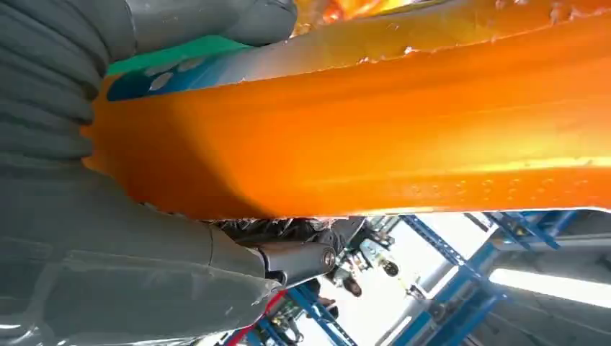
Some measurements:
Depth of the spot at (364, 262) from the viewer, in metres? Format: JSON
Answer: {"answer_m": 4.171}
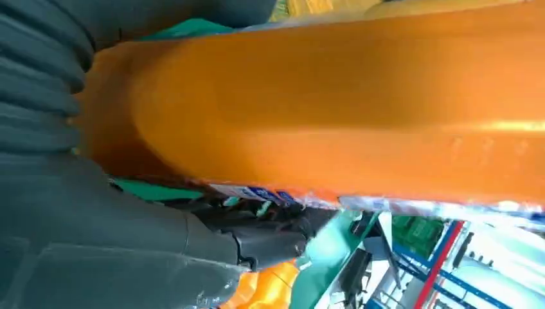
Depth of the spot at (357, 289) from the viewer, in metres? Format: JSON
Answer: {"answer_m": 0.742}
